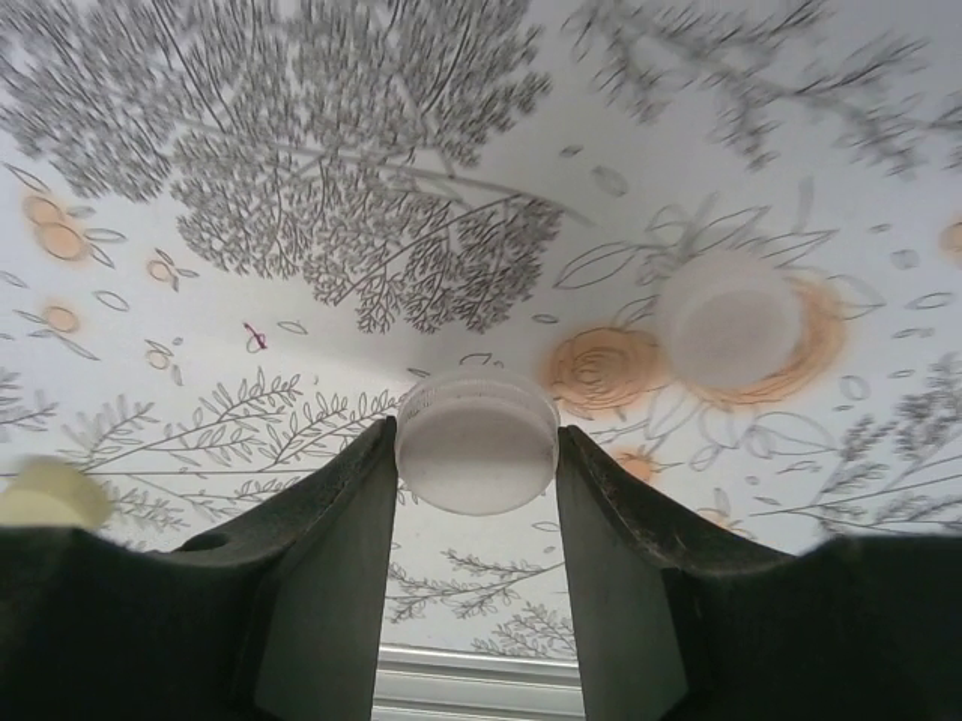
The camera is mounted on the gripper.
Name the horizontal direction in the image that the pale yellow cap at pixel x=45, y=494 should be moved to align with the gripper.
Right

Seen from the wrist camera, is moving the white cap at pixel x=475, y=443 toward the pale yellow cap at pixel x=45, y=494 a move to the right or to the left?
Left

